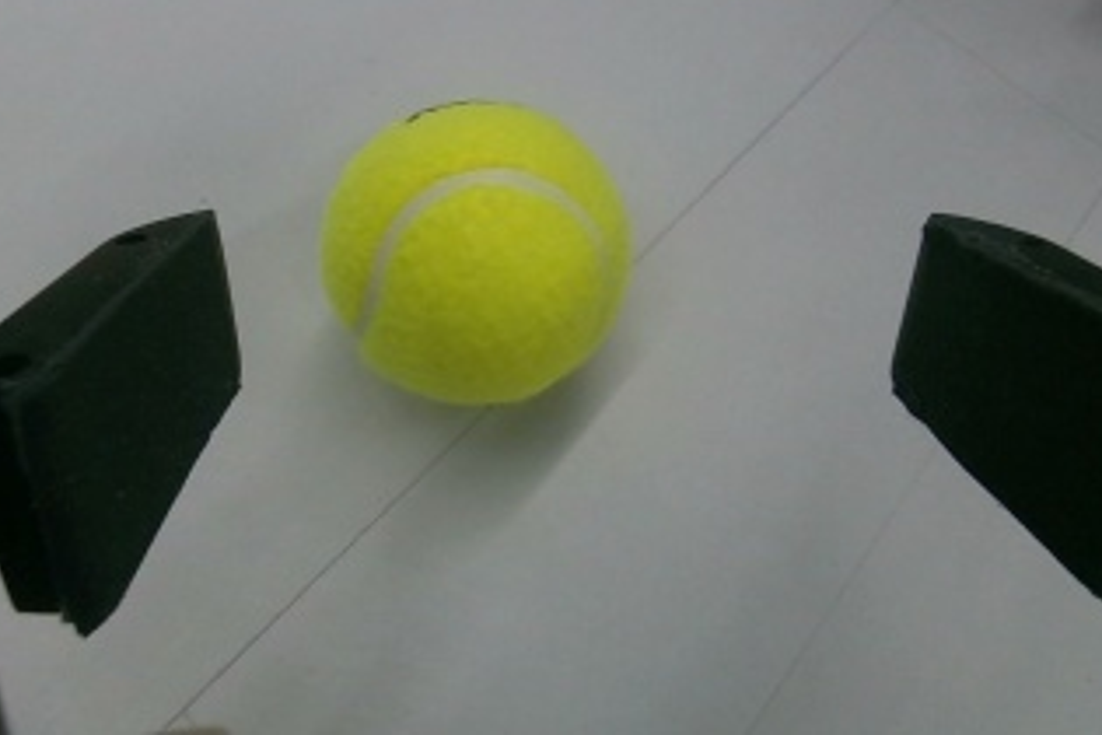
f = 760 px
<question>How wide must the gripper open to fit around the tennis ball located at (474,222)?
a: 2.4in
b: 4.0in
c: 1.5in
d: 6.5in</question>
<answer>a</answer>
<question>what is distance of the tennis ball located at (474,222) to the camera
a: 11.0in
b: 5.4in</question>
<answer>b</answer>
